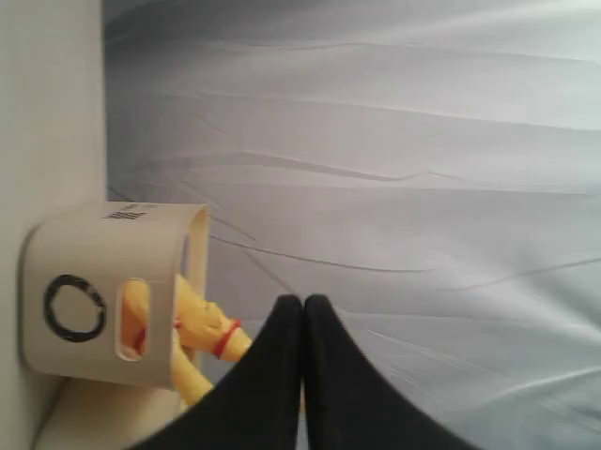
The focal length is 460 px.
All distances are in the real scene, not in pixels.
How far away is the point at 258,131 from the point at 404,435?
0.764 meters

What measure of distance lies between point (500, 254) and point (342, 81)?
0.431 meters

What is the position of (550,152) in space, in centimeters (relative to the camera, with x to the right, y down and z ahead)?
(44.2, -9.0, 82.1)

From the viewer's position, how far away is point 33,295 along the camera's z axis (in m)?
0.431

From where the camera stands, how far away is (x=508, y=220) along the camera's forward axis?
84.7 centimetres

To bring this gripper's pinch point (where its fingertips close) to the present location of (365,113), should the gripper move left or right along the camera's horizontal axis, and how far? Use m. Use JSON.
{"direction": "right", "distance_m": 0.114}

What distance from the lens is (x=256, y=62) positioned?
795 mm

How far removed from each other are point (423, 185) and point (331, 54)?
0.279 metres

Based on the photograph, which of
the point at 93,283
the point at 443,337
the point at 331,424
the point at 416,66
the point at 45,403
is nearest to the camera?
the point at 331,424

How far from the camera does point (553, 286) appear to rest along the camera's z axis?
0.878 m

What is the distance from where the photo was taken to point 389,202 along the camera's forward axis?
2.724ft

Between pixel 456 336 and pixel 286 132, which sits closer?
pixel 286 132

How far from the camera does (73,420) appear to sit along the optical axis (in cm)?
50.7

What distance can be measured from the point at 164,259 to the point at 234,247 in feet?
1.312

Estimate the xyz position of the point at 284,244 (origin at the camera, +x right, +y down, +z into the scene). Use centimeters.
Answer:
(-2.8, 7.3, 83.4)

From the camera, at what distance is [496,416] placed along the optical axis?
0.923 meters

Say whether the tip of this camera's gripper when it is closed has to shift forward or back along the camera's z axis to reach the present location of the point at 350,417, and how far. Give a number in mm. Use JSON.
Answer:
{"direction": "back", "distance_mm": 53}

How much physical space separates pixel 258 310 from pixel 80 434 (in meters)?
0.400

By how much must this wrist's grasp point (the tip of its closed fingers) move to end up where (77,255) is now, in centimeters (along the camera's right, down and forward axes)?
(-20.8, 1.6, 31.5)

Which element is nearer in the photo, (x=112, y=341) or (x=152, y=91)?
(x=112, y=341)

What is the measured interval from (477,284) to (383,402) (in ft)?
2.854

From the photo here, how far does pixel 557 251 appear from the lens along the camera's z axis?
2.832 ft

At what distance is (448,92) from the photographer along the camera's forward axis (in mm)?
800

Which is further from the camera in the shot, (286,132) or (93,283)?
(286,132)

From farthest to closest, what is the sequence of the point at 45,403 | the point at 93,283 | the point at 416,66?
1. the point at 416,66
2. the point at 45,403
3. the point at 93,283

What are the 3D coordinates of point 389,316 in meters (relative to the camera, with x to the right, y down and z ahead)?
(0.170, 0.213, 0.874)

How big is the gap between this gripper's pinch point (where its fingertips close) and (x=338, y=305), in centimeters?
76.3
